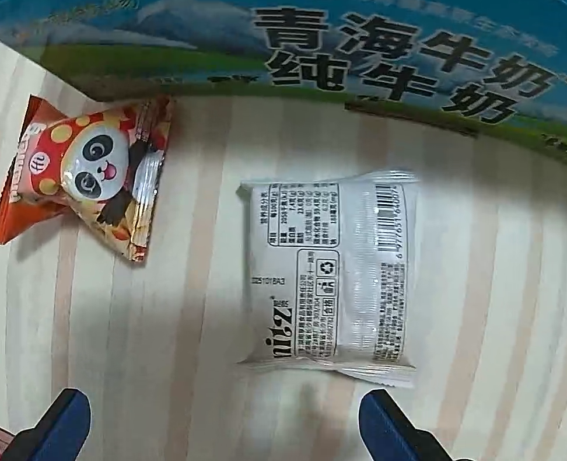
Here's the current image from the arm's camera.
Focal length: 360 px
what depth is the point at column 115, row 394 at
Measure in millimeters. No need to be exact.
Roughly 159 mm.
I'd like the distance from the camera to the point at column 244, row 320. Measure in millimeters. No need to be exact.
Roughly 159 mm.
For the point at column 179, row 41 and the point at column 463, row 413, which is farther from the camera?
The point at column 463, row 413.
